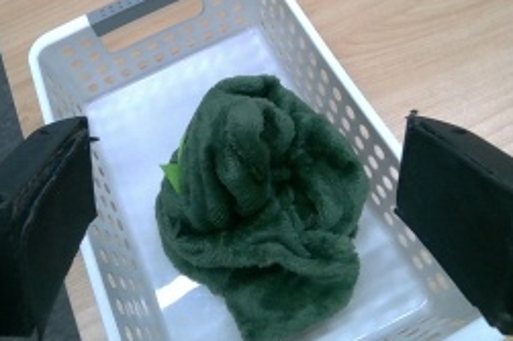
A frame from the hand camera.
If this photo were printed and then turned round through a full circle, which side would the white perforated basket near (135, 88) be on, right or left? left
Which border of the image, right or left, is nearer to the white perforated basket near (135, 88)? left
